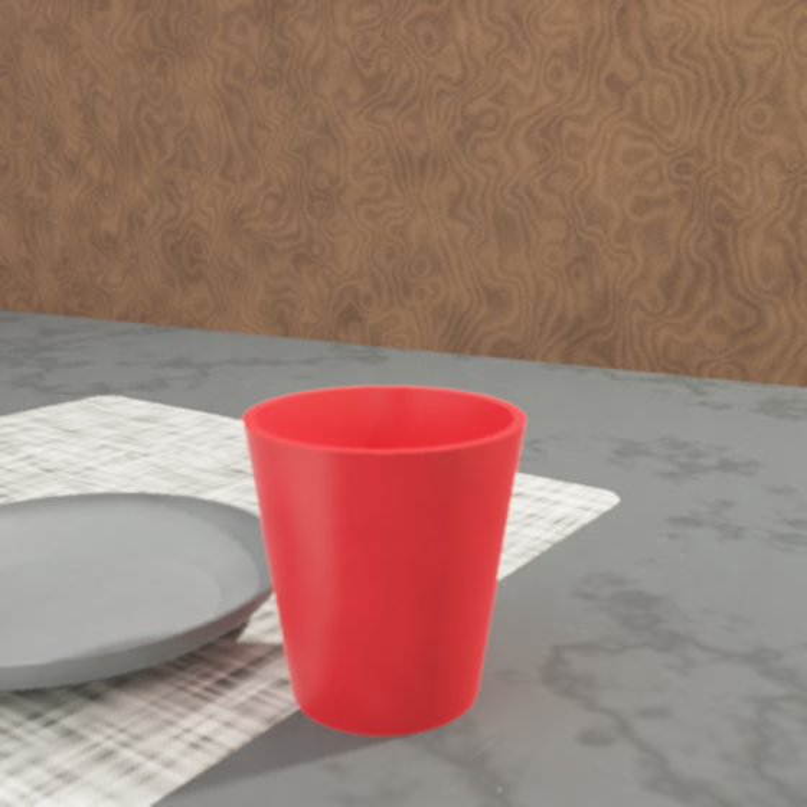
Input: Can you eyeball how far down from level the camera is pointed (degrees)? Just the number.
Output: 13
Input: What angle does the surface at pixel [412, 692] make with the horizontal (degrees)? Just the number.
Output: 82
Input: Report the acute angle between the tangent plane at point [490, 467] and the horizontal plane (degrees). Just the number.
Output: 82
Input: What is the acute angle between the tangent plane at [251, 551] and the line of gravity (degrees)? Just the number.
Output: 55
